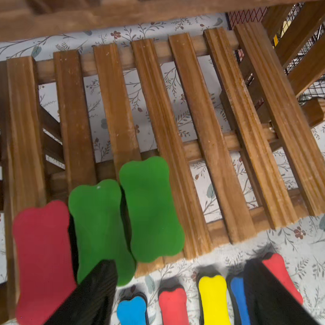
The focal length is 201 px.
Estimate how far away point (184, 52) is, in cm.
20.9
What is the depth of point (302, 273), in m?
0.305
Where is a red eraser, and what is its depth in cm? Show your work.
Position in the image: (42, 265)
Edge pixels: (18, 265), (72, 264)
Apparent size = sqrt((72 - 18)^2 + (265 - 264)^2) = 54 px
Actual size ≈ 3.4 cm
Distance = focal length * actual size / apparent size = 201 * 3.4 / 54 = 12.7 cm
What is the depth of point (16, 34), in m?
0.077
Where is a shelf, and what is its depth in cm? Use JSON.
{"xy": [216, 132], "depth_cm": 18.8}
